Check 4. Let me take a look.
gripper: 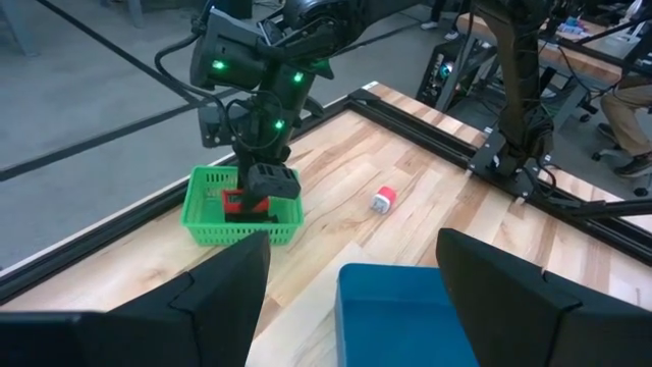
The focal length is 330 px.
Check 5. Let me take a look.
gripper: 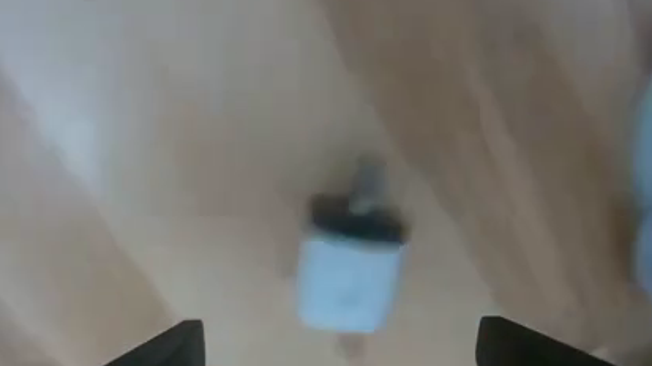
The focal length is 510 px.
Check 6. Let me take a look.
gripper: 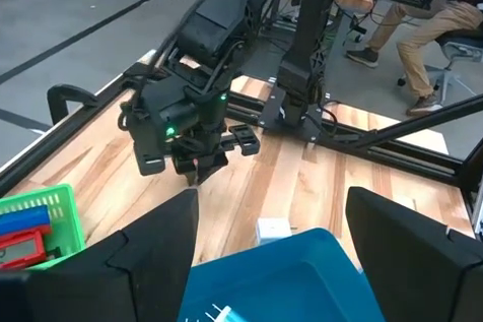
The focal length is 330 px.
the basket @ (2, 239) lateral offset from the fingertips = left 30.3 cm
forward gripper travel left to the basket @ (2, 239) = 22.9 cm
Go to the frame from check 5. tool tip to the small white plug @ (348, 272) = 4.2 cm
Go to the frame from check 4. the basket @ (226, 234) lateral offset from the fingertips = left 14.4 cm
